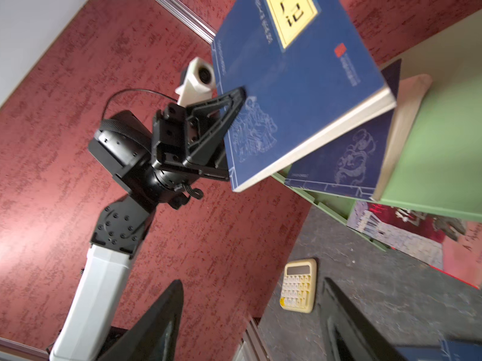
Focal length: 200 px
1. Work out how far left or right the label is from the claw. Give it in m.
0.032 to the right
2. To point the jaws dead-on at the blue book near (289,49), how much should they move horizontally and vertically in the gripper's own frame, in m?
0.029 to the right and 0.100 up
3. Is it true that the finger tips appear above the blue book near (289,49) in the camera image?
no
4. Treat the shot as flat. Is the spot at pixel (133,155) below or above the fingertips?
above
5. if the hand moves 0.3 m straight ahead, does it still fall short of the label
no
